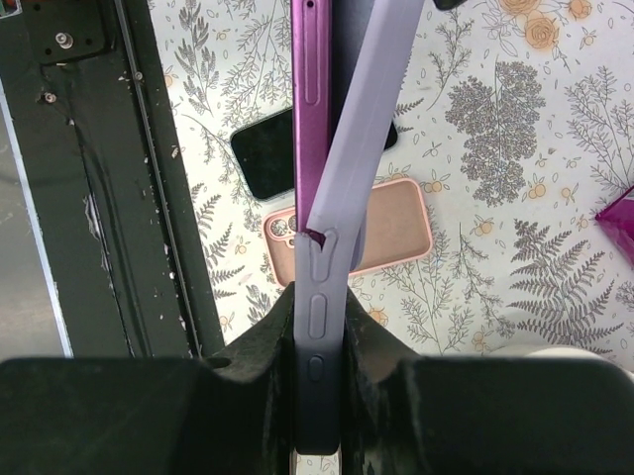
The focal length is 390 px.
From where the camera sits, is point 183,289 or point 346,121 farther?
point 183,289

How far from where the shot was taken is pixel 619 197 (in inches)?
14.04

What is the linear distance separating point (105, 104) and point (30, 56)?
82 mm

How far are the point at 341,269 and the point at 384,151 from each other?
0.295 meters

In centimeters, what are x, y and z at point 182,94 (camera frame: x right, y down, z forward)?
(-13.1, -13.9, 36.4)

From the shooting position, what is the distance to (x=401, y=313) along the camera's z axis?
1.227 feet

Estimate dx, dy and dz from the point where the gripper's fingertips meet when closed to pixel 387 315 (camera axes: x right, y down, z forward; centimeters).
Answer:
(6.6, 5.2, 22.6)

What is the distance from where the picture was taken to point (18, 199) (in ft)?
1.236

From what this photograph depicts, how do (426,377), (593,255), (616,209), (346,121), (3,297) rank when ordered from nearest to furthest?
(426,377), (346,121), (616,209), (593,255), (3,297)

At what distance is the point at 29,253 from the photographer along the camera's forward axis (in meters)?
0.381

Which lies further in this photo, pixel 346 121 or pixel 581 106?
pixel 581 106

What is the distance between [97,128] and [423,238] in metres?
0.328

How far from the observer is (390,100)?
8.1cm

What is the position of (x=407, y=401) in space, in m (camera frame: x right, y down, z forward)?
(0.008, 0.014, 0.034)

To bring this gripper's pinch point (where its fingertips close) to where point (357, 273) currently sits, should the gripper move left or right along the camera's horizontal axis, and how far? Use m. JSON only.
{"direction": "right", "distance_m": 0.036}

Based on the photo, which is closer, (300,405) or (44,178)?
(300,405)

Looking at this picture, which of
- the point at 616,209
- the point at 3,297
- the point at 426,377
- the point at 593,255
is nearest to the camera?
the point at 426,377

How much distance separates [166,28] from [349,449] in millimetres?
405

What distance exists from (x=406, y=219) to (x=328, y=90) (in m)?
0.288

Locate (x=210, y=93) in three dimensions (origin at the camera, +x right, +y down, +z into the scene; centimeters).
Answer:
(-10.4, -14.0, 36.3)

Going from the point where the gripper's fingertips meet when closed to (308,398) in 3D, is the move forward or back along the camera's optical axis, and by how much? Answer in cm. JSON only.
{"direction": "back", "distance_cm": 5.6}

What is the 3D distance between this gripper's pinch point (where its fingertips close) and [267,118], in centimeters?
25.2

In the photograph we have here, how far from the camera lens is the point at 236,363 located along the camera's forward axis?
0.073 metres

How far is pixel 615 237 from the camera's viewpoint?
337mm

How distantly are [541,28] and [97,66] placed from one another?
1.354 ft

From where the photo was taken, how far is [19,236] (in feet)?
1.247

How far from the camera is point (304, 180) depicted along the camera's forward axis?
0.088 m
